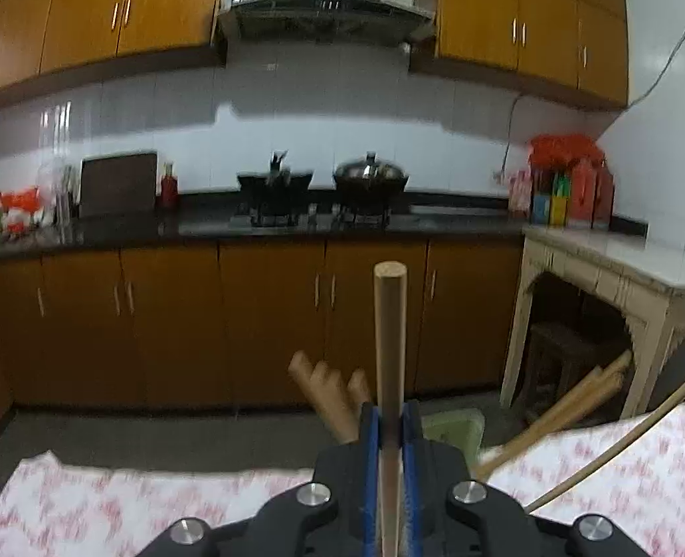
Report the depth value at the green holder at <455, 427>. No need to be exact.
0.4 m.

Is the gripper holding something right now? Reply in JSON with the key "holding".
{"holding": true}

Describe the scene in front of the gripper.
A gripper holds a wooden stick upright above a table with a white and pink patterned cloth, with more sticks and a light green container nearby. Behind it is a kitchen with brown wooden cabinets and a dark countertop. Cookware sits on the stove, and bottles stand on a pale table to the right.

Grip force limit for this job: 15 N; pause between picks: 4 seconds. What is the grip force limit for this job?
The grip force limit is 15 N.

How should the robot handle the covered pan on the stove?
Keep it level and move it slowly so the lid doesn't slide off, and treat it as possibly hot.

